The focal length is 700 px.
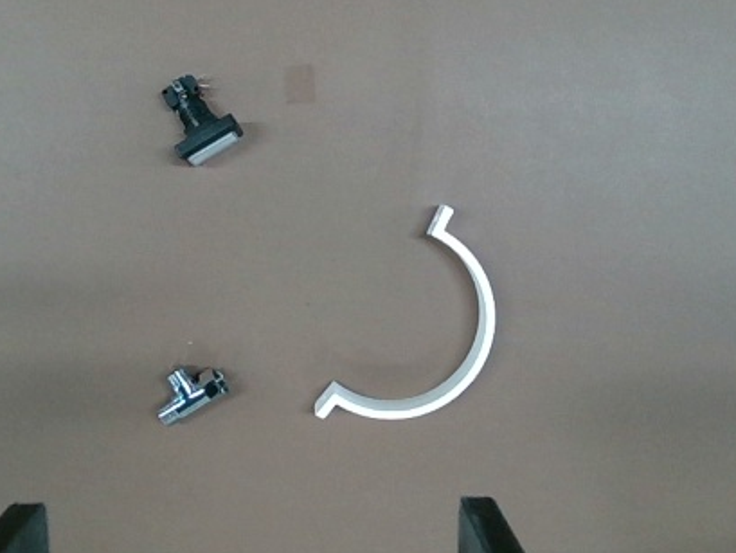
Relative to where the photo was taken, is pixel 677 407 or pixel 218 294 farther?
pixel 677 407

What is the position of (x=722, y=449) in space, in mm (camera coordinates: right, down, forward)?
(291, 142, 608)

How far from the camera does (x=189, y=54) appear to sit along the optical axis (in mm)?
525

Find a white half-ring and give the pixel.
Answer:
(486, 323)

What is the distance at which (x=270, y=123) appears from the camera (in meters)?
0.538

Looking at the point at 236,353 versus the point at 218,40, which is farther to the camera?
the point at 236,353

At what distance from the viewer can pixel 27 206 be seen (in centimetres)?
52.8

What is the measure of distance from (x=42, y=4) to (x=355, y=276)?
12.73 inches

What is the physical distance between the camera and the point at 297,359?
1.852ft

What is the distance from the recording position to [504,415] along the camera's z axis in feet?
1.926

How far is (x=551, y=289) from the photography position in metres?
0.577

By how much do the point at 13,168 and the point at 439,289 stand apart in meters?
0.352

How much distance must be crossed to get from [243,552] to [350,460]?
4.69 inches

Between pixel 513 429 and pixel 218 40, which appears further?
pixel 513 429

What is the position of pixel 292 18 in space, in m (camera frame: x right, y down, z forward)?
(-0.059, -0.199, 0.529)

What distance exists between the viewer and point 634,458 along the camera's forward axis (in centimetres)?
60.2

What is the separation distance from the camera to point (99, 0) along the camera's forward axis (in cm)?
51.3

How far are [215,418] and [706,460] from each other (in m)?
0.407
